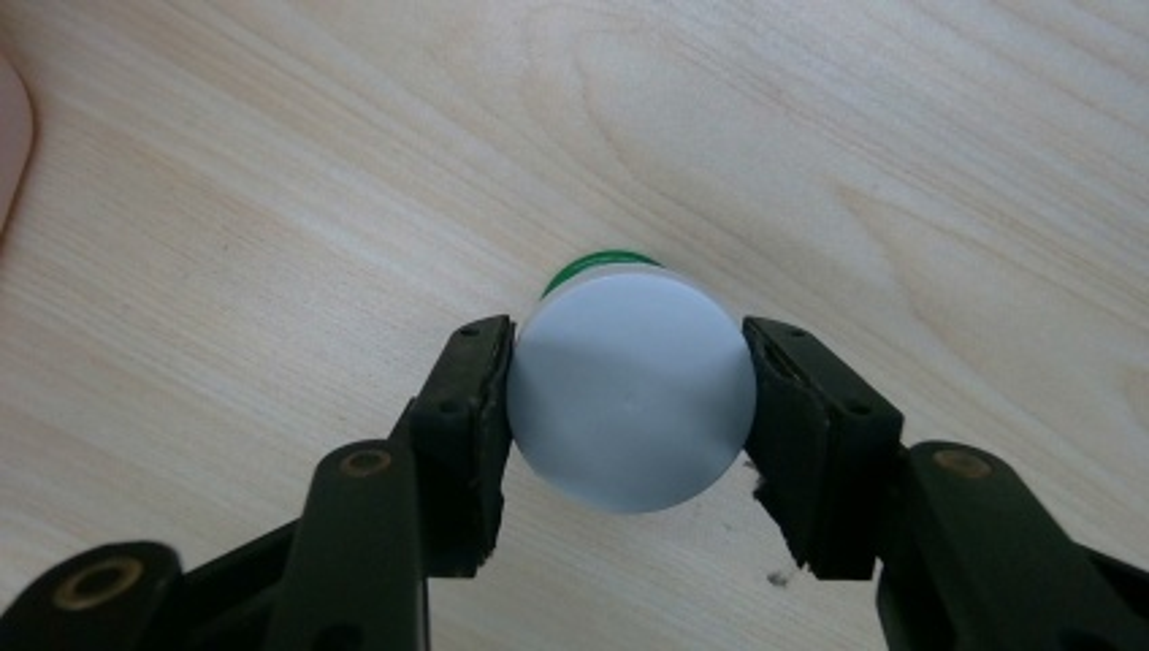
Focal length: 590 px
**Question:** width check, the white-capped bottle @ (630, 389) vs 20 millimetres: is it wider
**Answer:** Yes.

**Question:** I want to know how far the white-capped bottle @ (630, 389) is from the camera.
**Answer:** 8.9 centimetres.

